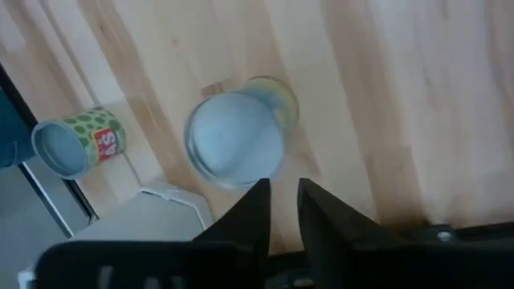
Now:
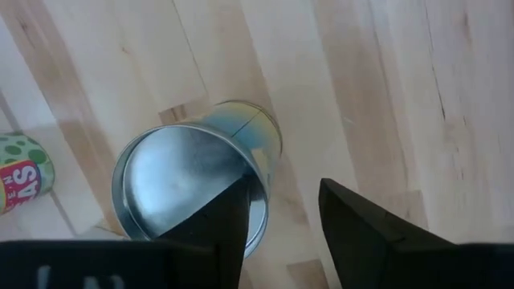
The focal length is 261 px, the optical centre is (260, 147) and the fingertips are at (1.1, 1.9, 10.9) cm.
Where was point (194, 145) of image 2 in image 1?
[237, 108]
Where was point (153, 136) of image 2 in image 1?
[209, 102]
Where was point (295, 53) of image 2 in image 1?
[306, 36]
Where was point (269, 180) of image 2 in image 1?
[286, 132]
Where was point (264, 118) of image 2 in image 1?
[283, 88]
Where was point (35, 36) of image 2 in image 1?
[109, 33]
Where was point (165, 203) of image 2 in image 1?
[217, 149]
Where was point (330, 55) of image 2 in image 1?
[334, 38]
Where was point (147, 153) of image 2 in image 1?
[205, 115]
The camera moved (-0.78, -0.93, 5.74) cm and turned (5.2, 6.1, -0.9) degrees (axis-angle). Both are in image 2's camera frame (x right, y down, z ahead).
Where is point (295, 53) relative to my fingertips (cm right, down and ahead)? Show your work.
In image 1: (306, 36)
Lens distortion: small
Corrected for the turn = (306, 36) rotated by (-5.2, -6.1, 0.9) degrees = (278, 65)
Parallax in x = 278 - 295 = -17 px
Pixels from centre = 278 - 260 = 18 px
Depth = (focal length * move right - pixels from centre * move ahead) / parallax = (261 * (-0.78) - 18 * 5.74) / (-17) = (-203.58 - 103.32) / (-17) = -306.9 / (-17) = 18.1 cm
Right of the camera = (x - centre x) * depth / focal length = (295 - 260) * 18.1 / 261 = 2.4 cm
Down from the camera = (y - centre y) * depth / focal length = (53 - 147) * 18.1 / 261 = -6.5 cm
From the fingertips = (right, down, depth) - fingertips = (2.4, -6.5, 18.1) - (1.1, 1.9, 10.9) = (1.3, -8.4, 7.2) cm
Is that point where the fingertips would close? no
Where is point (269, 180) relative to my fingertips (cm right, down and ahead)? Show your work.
In image 1: (286, 132)
Lens distortion: small
Corrected for the turn = (286, 132) rotated by (-5.2, -6.1, 0.9) degrees = (258, 156)
Parallax in y = 156 - 180 = -24 px
Pixels from centre = 156 - 147 = 9 px
Depth = (focal length * move down - pixels from centre * move ahead) / parallax = (261 * (-0.93) - 9 * 5.74) / (-24) = (-242.73 - 51.66) / (-24) = -294.39 / (-24) = 12.3 cm
Right of the camera = (x - centre x) * depth / focal length = (269 - 260) * 12.3 / 261 = 0.4 cm
Down from the camera = (y - centre y) * depth / focal length = (180 - 147) * 12.3 / 261 = 1.6 cm
From the fingertips = (right, down, depth) - fingertips = (0.4, 1.6, 12.3) - (1.1, 1.9, 10.9) = (-0.7, -0.3, 1.4) cm
Is that point where the fingertips would close? maybe
